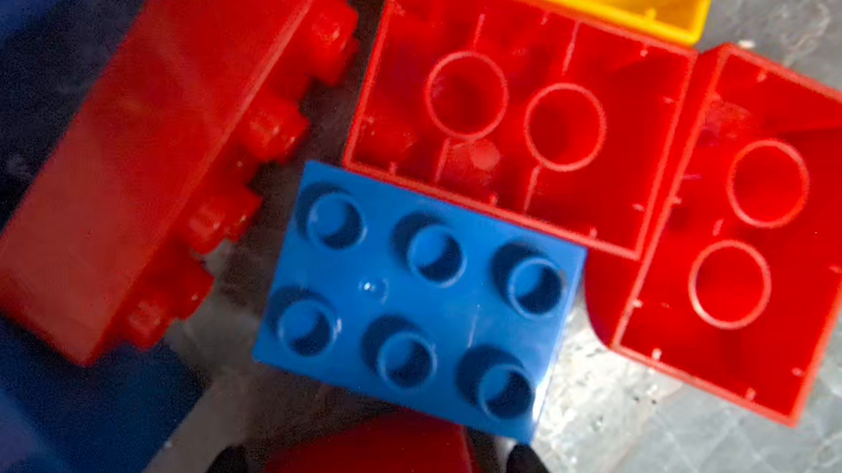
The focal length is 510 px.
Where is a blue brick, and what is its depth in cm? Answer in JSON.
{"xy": [418, 304], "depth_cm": 8.1}
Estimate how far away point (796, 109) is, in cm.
8.1
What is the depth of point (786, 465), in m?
0.102
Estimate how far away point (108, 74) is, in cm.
6.9
